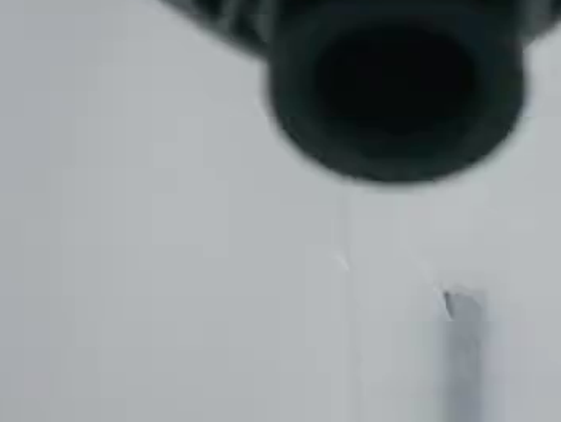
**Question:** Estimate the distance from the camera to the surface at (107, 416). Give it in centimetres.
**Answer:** 27.6 cm

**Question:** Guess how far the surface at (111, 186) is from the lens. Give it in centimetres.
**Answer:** 26.1 cm

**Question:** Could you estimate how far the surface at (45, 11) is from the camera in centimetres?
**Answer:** 25.4 cm

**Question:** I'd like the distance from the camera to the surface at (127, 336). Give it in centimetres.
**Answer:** 26.9 cm

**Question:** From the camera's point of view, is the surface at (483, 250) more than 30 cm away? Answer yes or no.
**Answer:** No

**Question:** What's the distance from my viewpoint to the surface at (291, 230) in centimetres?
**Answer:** 25.3 cm

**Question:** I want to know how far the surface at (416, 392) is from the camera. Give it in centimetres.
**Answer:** 25.6 cm

